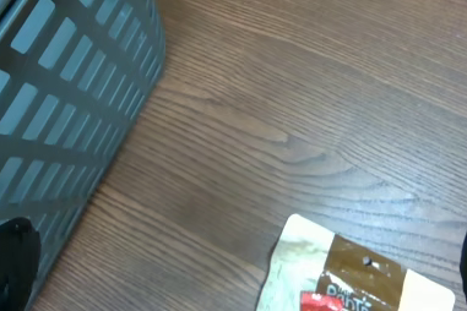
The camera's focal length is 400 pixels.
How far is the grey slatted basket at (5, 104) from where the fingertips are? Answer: About 14 cm
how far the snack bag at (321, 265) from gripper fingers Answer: About 29 cm
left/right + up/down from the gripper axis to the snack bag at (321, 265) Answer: Right: 7 cm, down: 21 cm
